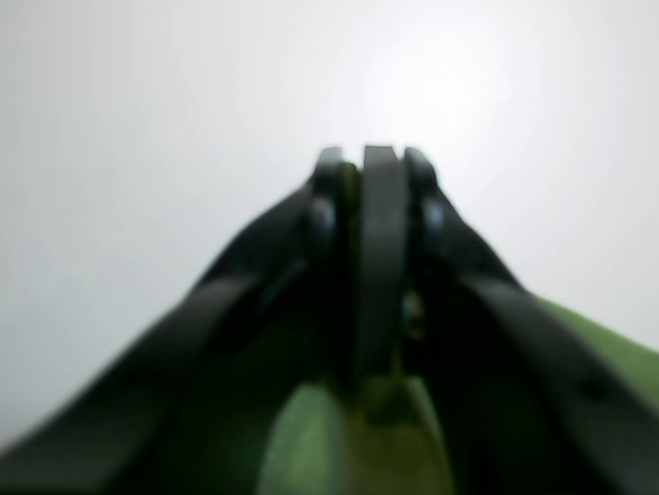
Prompt: What is the true 3D distance from the spot at [472, 102] to the spot at [563, 37]? Tell me briefly.
Response: About 2.9 cm, straight-line.

Prompt: depth of the spot at [472, 102]
Tell me briefly.
Response: Around 12.5 cm.

Prompt: The spot at [503, 119] closer than 6 cm to the lens? Reply YES or NO.
Response: NO

Prompt: what is distance between the spot at [232, 124] and the spot at [248, 196]
Tell me briefly.
Response: Looks like 1.7 cm.

Prompt: What's the spatial distance between the spot at [5, 420] and the spot at [410, 131]? Answer in a sentence.
Response: The distance is about 10.7 cm.

Prompt: What's the range from the camera to the spot at [563, 37]? Tell me briefly.
Response: Estimated at 12.7 cm.

Prompt: Range to the spot at [248, 196]? Answer in a sentence.
Response: It's 12.3 cm away.

